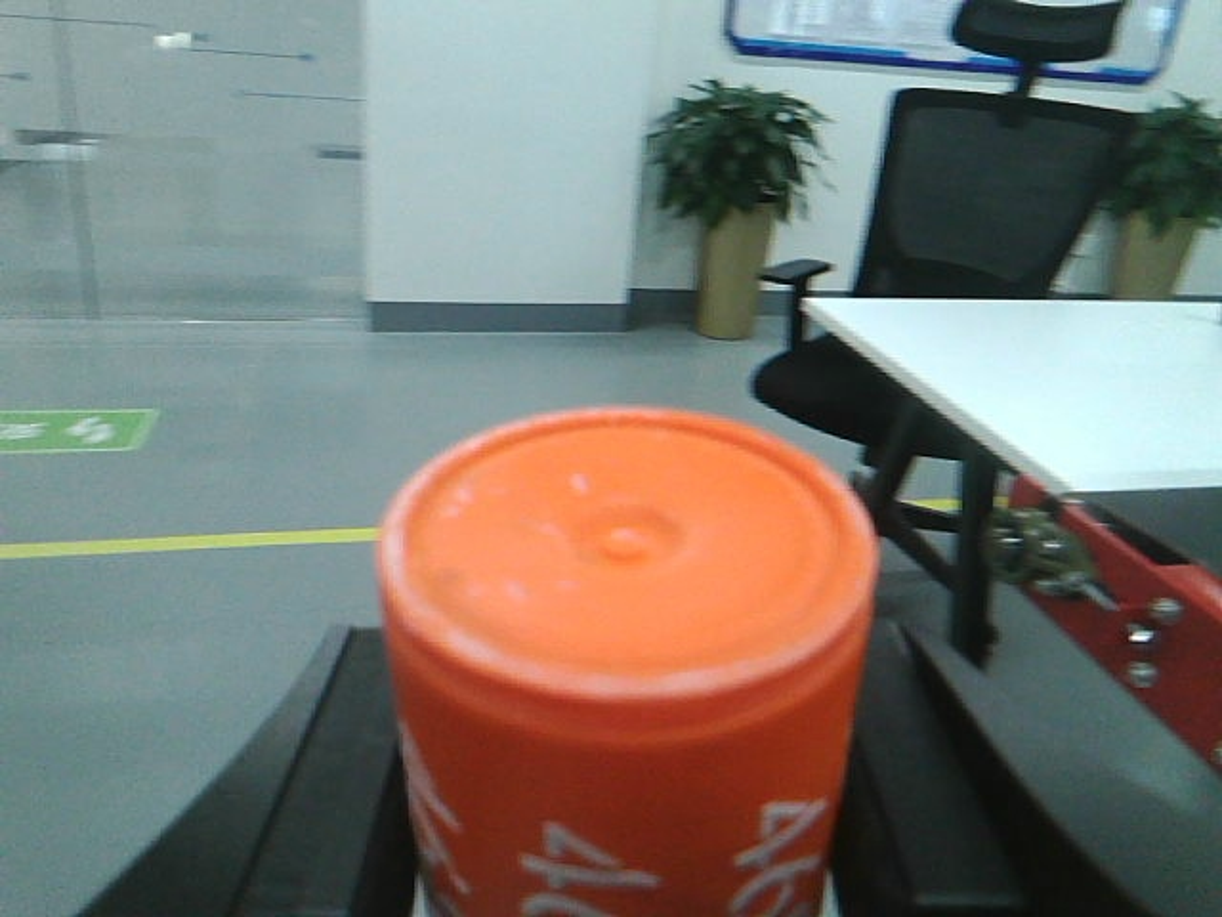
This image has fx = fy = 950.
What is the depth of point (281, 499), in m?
2.257
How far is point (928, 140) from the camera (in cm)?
211.2
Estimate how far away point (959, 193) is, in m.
2.089
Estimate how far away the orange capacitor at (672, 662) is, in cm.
8.0
